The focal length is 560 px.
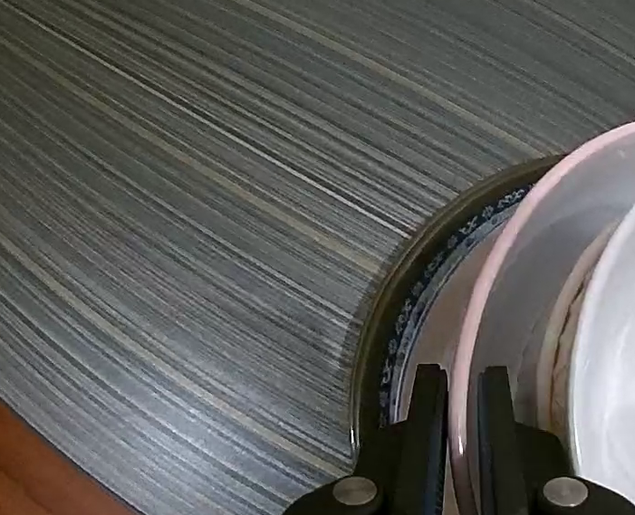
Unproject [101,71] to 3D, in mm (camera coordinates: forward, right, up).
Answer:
(240, -106, 83)

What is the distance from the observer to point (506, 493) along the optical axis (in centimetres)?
7.4

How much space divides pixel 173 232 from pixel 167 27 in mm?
100

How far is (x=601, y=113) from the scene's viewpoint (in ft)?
0.726

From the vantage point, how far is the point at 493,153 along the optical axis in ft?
0.720

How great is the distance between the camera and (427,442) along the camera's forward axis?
90 millimetres

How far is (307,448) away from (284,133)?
0.404 feet

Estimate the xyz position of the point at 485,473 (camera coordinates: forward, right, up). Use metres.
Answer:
(0.084, 0.026, -0.036)

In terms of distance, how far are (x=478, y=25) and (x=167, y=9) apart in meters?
0.150

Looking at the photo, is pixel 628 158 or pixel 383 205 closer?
pixel 628 158

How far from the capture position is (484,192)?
200 mm

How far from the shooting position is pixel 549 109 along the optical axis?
0.732 ft

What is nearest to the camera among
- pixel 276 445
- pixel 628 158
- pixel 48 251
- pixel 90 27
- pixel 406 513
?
pixel 406 513

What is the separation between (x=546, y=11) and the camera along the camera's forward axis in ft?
0.774

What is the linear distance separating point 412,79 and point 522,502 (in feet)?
0.638

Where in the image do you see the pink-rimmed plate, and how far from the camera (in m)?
(547, 205), 0.112 m

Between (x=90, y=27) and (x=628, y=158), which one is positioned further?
(x=90, y=27)

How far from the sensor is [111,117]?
0.768 feet
